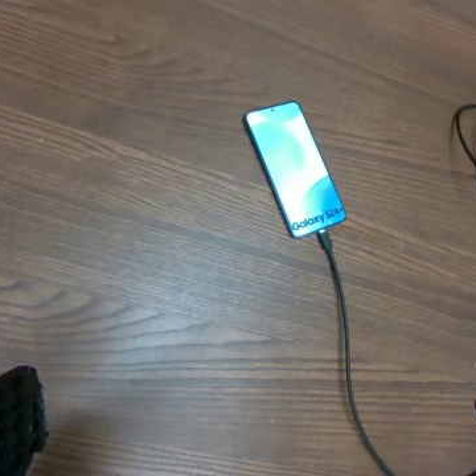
The distance from the camera to the phone comes out to 50.3 cm.
A ruler laid along the phone would read about 15.5 cm.
